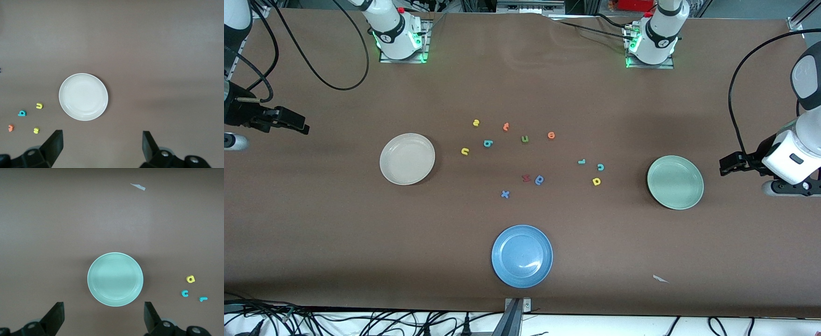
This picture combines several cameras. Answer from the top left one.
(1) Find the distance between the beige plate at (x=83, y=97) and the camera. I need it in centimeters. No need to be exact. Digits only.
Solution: 56
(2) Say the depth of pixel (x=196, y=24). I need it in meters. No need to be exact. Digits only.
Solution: 0.49
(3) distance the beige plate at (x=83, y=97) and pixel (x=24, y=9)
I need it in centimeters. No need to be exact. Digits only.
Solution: 40
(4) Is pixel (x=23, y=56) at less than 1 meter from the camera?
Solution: yes
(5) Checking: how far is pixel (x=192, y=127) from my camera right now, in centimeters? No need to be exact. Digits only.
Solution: 58
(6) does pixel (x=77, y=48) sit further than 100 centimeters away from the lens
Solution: no
